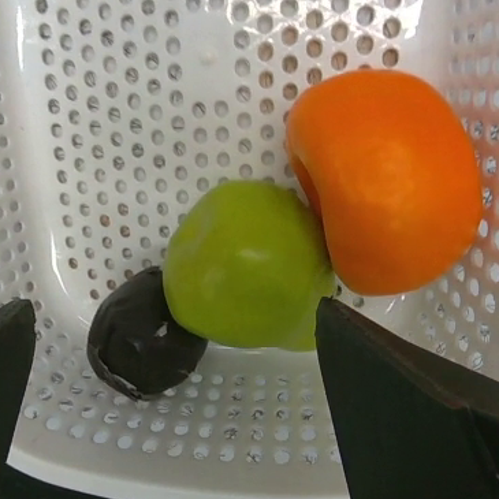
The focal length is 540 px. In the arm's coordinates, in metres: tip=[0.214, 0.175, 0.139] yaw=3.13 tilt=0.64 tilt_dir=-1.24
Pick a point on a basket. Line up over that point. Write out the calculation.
Basket: at (64, 73)
Where the gripper would land: (217, 249)
Offset right in the image ≈ -0.089 m
Offset up in the image ≈ 0.068 m
Image right, in the arm's axes = (cos(yaw), sin(yaw)) = (cos(3.13), sin(3.13)) = (-1.000, 0.012)
Image up, in the arm's axes = (-sin(yaw), cos(yaw)) = (-0.012, -1.000)
Move = offset right · image right + offset up · image up = -0.089 · (-1.000, 0.012) + 0.068 · (-0.012, -1.000) = (0.088, -0.069) m
Goal = tip + move = (0.214, 0.175) + (0.088, -0.069) = (0.302, 0.106) m
Length of the move = √(0.088² + (-0.069)²) = 0.112 m
Lined up already (within 0.02 m)? 0.112 ≥ 0.02, so no
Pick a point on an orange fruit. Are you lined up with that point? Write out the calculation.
Orange fruit: at (378, 145)
Where the gripper would land: (217, 249)
Offset right in the image ≈ 0.055 m
Offset up in the image ≈ 0.042 m
Image right, in the arm's axes = (cos(yaw), sin(yaw)) = (cos(3.13), sin(3.13)) = (-1.000, 0.012)
Image up, in the arm's axes = (-sin(yaw), cos(yaw)) = (-0.012, -1.000)
Move = offset right · image right + offset up · image up = 0.055 · (-1.000, 0.012) + 0.042 · (-0.012, -1.000) = (-0.056, -0.041) m
Goal = tip + move = (0.214, 0.175) + (-0.056, -0.041) = (0.158, 0.134) m
Length of the move = √((-0.056)² + (-0.041)²) = 0.069 m
Lined up (within 0.02 m)? 0.069 ≥ 0.02, so no
